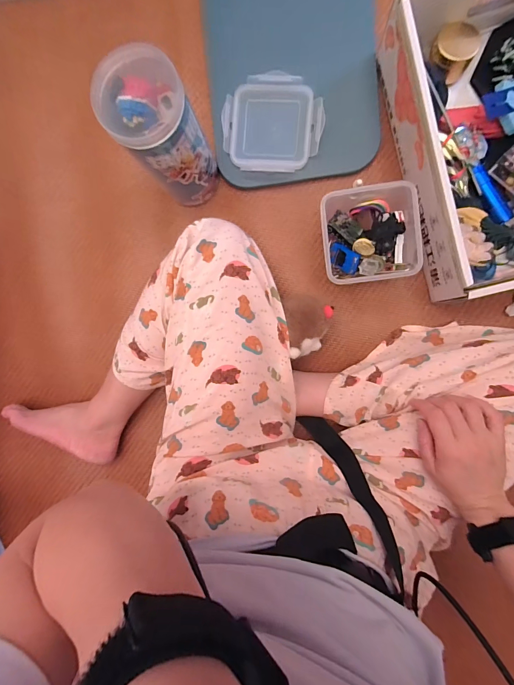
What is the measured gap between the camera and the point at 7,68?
1.717ft

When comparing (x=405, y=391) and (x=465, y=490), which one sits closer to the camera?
(x=465, y=490)

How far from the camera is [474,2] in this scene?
0.42 m

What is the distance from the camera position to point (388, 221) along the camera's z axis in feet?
1.43

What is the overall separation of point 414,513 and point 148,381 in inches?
16.20

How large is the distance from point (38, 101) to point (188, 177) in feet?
1.14

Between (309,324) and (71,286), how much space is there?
41.8cm

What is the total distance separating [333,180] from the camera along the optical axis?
1.645ft

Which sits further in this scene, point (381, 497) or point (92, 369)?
point (92, 369)

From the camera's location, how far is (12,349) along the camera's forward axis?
57.2 centimetres

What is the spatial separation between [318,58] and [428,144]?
38.6cm

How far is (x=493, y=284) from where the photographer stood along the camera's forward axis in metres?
0.39

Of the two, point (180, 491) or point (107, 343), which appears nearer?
point (180, 491)

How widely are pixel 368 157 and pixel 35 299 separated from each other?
604 millimetres

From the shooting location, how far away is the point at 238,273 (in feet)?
1.38

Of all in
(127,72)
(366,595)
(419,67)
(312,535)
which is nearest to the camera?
(366,595)

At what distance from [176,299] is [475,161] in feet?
1.51

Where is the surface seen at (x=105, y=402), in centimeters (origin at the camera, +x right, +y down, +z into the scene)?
(-23.6, 9.3, 48.7)

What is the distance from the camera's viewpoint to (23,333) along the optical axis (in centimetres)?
56.3

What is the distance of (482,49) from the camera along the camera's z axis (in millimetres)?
465

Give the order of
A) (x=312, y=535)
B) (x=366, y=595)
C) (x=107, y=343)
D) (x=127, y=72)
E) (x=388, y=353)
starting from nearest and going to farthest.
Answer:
(x=366, y=595), (x=312, y=535), (x=127, y=72), (x=388, y=353), (x=107, y=343)

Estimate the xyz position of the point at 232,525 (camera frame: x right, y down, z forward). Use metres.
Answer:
(-0.026, 0.189, 0.323)

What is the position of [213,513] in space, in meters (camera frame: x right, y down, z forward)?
(-0.045, 0.179, 0.328)
